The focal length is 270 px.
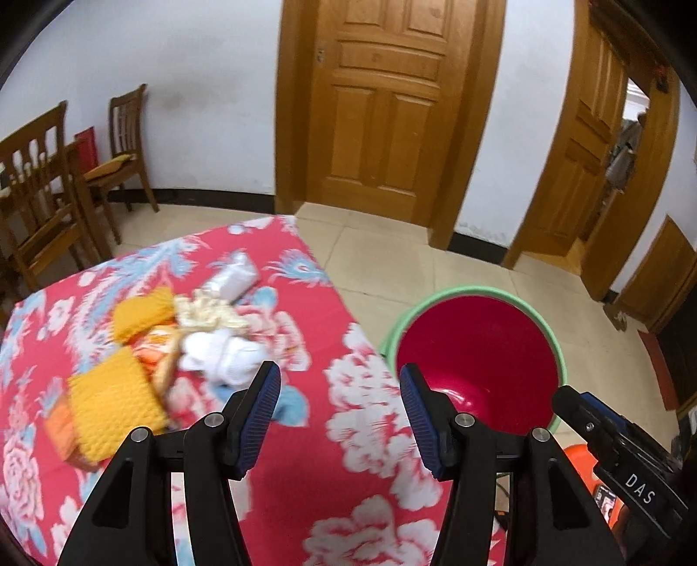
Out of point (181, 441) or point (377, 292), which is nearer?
point (181, 441)

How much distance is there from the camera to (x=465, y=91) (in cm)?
92.9

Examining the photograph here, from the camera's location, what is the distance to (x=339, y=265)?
1.214m

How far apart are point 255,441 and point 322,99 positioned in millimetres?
1542

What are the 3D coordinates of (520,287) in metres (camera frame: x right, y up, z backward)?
(0.982, 0.061, -1.257)

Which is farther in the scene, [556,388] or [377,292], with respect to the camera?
[377,292]

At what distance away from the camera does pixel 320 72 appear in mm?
1040

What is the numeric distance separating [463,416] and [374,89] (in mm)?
1485

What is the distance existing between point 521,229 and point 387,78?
1.045 m

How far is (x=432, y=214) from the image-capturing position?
1.452 metres

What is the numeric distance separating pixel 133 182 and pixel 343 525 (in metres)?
2.256

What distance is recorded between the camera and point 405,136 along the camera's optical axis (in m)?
1.208

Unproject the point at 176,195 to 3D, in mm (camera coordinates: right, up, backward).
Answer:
(-1151, 707, -1501)

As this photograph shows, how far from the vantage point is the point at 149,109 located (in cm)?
104.4

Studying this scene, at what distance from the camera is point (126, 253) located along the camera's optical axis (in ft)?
3.840

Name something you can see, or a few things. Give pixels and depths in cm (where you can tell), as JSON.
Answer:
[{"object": "cream crinkled wrapper", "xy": [209, 311], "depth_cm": 21.5}, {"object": "clear plastic packet", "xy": [233, 274]}, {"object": "orange wrapper", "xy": [155, 348], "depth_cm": 19.8}, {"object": "table", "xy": [357, 436], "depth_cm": 19.2}]

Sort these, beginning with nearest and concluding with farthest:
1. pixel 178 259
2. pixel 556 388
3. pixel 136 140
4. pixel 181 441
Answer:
pixel 181 441 < pixel 556 388 < pixel 178 259 < pixel 136 140

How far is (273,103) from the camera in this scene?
1034mm
